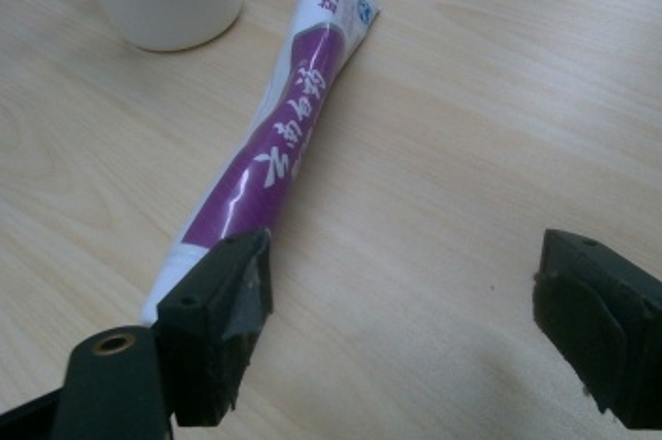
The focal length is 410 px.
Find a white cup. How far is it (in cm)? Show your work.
Location: (166, 25)
Edges: (115, 25), (228, 25)
Size in the image = 228 − 115 = 113 px
Actual size ≈ 5.6 cm
Distance = focal length × actual size / size in the image = 410 × 5.6 / 113 = 20.3 cm
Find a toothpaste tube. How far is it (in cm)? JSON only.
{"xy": [241, 205], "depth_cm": 12.5}
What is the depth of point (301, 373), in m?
0.13
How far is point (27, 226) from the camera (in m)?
0.16
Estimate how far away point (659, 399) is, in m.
0.07
